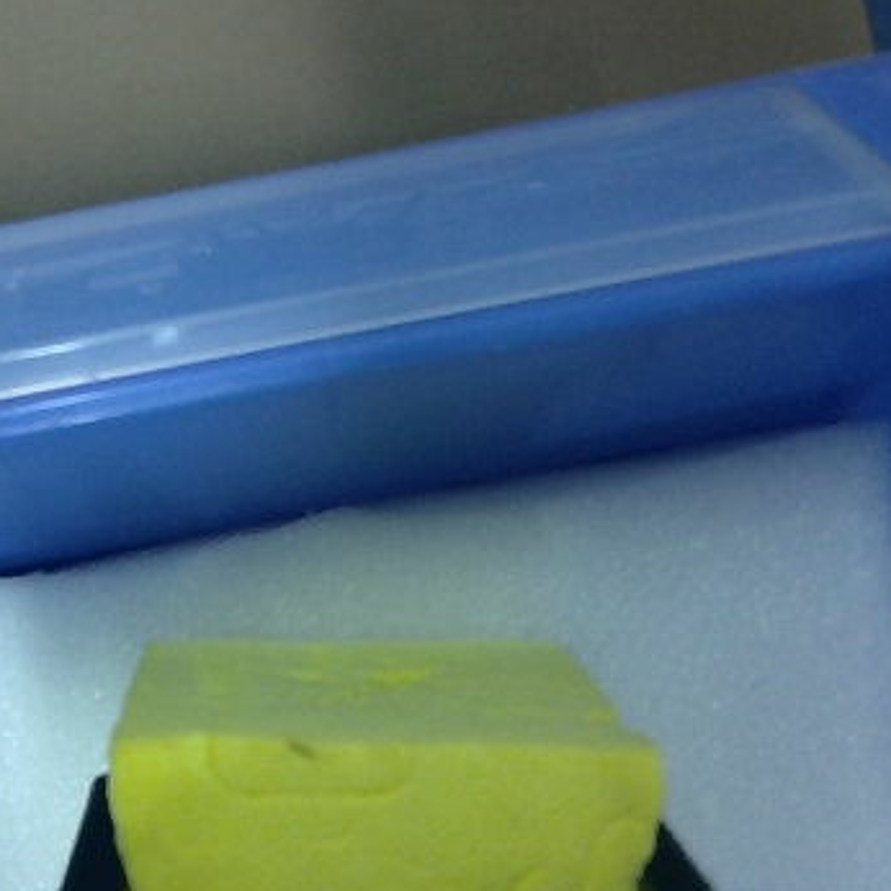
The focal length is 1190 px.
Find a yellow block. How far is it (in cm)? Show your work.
Pixel: (382, 833)
Endpoints: (119, 833), (652, 833)
Apparent size = 652 - 119 = 533 px
True size ~ 5.6 cm
Distance from the camera = focal length * true size / apparent size = 1190 * 5.6 / 533 = 12.5 cm
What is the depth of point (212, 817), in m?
0.127
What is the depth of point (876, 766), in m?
0.180
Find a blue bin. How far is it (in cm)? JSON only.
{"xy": [845, 240], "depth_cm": 15.0}
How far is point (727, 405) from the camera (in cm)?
17.7
